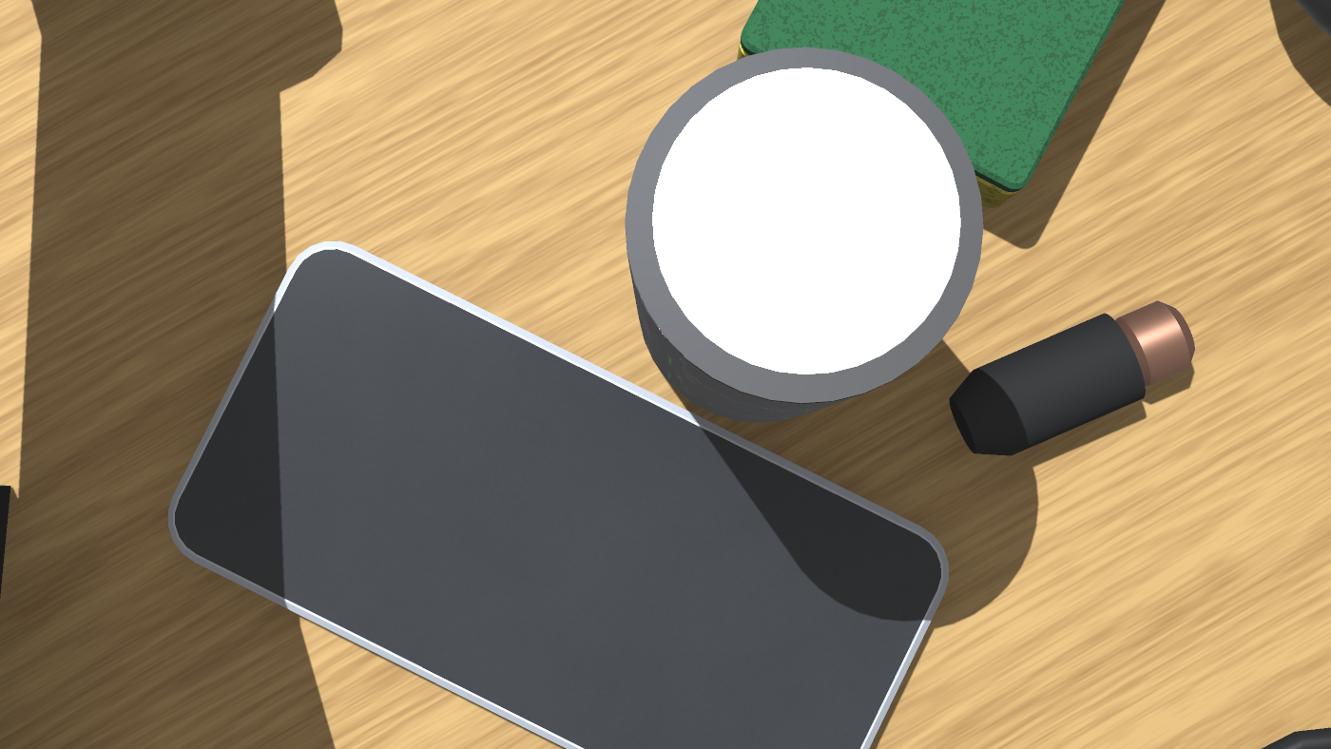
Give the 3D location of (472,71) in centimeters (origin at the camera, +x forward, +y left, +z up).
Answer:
(39.4, 4.3, 6.7)

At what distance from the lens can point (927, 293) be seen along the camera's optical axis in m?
0.257

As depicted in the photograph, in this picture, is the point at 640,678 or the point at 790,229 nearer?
the point at 790,229

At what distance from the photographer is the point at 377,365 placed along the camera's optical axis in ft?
1.256

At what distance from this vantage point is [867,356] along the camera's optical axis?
257 millimetres

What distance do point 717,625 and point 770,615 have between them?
0.038ft

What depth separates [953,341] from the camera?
0.391 m

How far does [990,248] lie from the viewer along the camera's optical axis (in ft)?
1.287

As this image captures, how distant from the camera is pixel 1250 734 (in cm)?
38.7

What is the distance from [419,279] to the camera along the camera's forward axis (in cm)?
38.5

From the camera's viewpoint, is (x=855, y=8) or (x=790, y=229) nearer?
(x=790, y=229)

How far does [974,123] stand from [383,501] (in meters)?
0.148

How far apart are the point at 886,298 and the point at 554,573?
0.478 feet

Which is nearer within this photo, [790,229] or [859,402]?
[790,229]

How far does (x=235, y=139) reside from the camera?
1.291 feet

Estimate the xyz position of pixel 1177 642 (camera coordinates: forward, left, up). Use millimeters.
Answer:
(388, -112, -59)

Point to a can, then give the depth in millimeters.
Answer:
(799,233), 258 millimeters

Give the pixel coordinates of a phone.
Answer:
[546, 528]

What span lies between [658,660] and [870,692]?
46 mm
